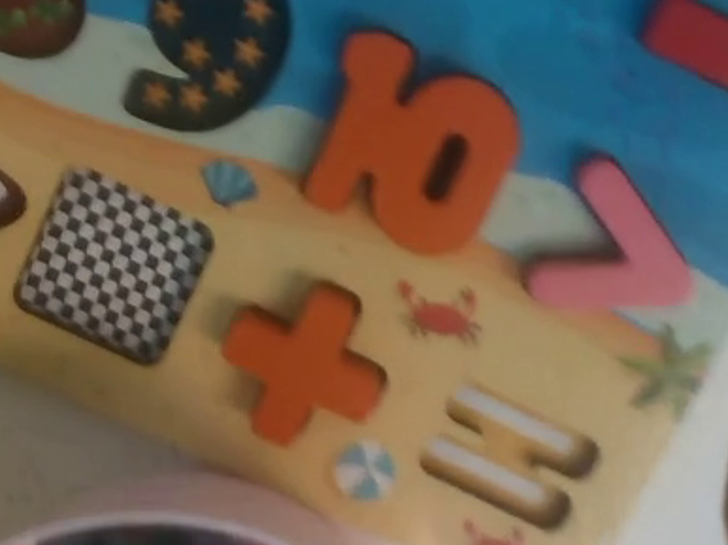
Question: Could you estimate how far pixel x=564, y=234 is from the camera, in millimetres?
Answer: ~249 millimetres

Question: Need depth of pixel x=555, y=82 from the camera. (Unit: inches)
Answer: ~9.6 inches

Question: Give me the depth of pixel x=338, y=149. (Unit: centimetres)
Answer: ~24.2 centimetres

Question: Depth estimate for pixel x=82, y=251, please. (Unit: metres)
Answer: ~0.253 metres

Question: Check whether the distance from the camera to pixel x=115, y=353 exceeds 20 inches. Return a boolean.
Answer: False

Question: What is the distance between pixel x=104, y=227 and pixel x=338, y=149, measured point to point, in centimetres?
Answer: ~5.5 centimetres

